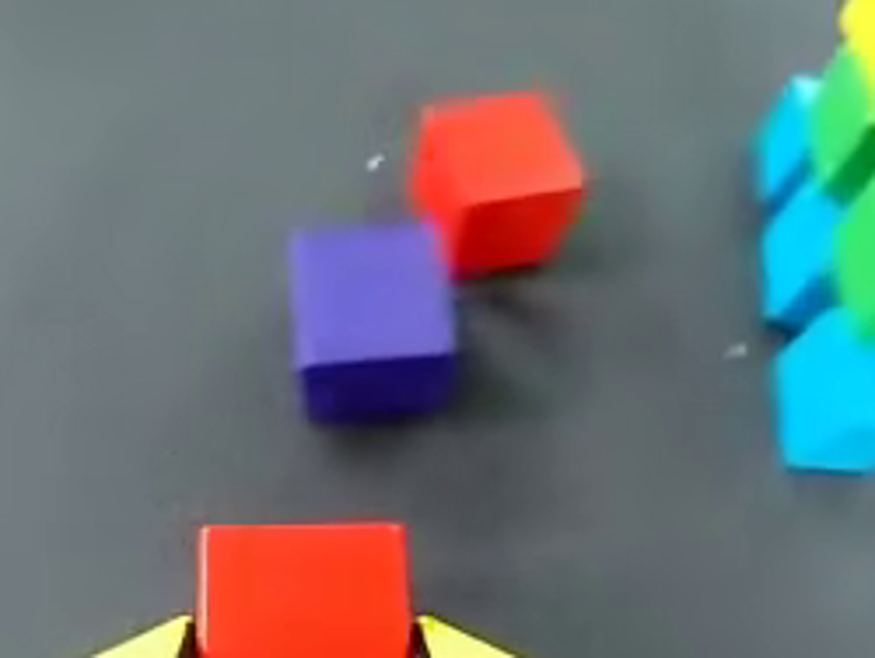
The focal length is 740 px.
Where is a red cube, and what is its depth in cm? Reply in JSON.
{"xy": [498, 176], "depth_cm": 15.5}
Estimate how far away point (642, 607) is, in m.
0.144
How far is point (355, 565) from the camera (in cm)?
10.2
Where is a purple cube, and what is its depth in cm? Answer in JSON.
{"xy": [372, 306], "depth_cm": 14.1}
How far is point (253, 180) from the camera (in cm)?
19.2
